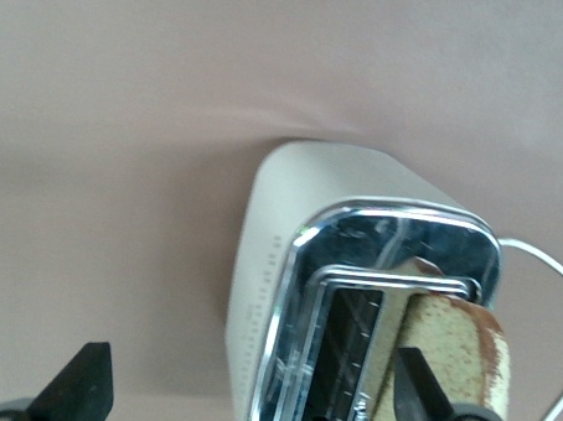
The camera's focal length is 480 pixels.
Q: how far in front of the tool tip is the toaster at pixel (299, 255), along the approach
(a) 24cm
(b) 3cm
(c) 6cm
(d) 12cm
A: d
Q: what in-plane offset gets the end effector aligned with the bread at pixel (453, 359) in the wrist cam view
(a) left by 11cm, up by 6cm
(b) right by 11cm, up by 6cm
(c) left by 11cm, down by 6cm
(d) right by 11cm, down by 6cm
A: d
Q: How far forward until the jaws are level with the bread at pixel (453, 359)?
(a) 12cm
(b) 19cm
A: a
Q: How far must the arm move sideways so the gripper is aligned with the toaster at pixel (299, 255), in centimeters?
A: Right by 2cm.
